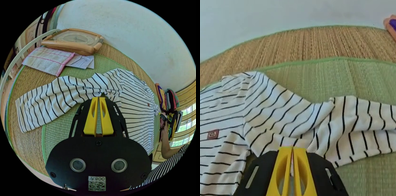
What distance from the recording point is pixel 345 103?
9.47 inches

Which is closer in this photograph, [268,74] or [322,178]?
[322,178]

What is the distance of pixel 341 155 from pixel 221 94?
0.36 meters

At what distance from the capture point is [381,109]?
0.22 metres

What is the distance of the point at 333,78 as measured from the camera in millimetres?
307

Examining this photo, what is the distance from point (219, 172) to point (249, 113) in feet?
0.47

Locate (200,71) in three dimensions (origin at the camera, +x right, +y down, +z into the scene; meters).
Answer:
(-0.468, -0.173, 0.576)

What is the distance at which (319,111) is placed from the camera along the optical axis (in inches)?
9.29

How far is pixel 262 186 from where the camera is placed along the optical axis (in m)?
0.06

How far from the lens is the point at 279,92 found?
0.985 ft

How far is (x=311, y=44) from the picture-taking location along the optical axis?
1.432ft

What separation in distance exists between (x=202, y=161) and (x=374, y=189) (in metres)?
0.35

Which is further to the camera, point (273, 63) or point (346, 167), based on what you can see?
point (273, 63)

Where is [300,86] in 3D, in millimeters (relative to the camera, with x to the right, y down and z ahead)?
(6, -26, 313)

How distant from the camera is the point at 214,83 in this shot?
44.2 cm

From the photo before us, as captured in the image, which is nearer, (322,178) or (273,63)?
(322,178)

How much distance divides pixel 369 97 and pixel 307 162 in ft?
0.73

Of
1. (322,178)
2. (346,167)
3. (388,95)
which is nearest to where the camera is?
(322,178)

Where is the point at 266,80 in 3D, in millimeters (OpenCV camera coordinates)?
(-76, -44, 328)

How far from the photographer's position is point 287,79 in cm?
34.0

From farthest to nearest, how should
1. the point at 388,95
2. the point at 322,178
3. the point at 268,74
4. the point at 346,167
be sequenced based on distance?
the point at 268,74 → the point at 388,95 → the point at 346,167 → the point at 322,178

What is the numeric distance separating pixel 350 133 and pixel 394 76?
208 millimetres

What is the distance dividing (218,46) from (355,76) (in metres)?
0.63
